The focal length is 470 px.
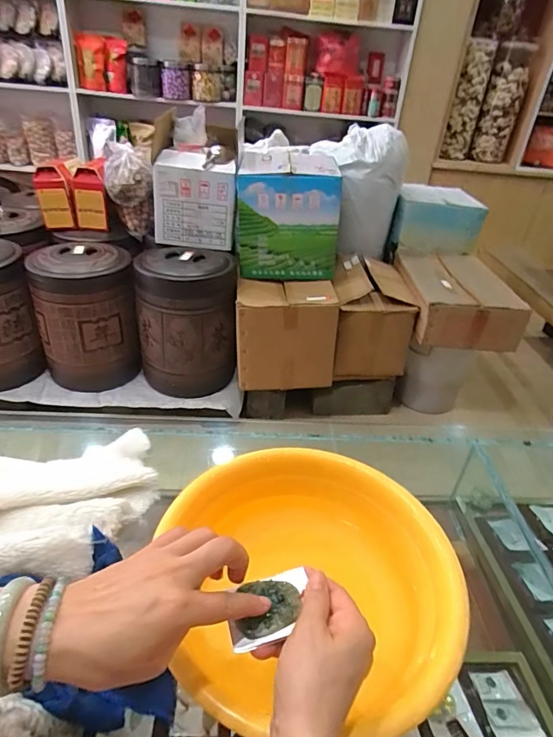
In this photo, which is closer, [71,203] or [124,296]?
[124,296]

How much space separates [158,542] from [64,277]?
5.074ft

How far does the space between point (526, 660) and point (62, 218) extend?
211.2cm

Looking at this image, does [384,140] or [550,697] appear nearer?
[550,697]

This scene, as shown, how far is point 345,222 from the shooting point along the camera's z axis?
2215mm

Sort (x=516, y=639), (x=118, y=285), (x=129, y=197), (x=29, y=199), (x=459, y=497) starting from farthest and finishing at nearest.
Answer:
(x=29, y=199) → (x=129, y=197) → (x=118, y=285) → (x=459, y=497) → (x=516, y=639)

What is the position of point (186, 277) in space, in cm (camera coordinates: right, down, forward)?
(-32.6, -33.3, 170.1)

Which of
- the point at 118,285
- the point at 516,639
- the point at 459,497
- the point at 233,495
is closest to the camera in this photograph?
the point at 233,495

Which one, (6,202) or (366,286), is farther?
(6,202)

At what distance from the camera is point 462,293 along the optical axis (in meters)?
1.948

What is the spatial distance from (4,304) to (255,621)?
1.738 meters

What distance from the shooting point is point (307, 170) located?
1760mm

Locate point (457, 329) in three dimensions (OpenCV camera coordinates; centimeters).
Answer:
(69.1, -15.1, 177.0)

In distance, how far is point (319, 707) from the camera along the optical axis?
0.941 ft

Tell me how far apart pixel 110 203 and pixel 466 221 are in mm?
1602

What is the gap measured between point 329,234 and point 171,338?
28.51 inches

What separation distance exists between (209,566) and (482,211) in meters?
2.278

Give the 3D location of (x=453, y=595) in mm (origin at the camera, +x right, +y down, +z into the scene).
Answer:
(159, 203, 415)

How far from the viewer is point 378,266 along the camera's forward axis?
211.9 cm

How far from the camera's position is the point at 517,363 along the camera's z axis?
2561mm

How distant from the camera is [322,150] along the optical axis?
2104mm

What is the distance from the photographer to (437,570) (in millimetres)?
441

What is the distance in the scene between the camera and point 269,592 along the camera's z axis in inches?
14.75
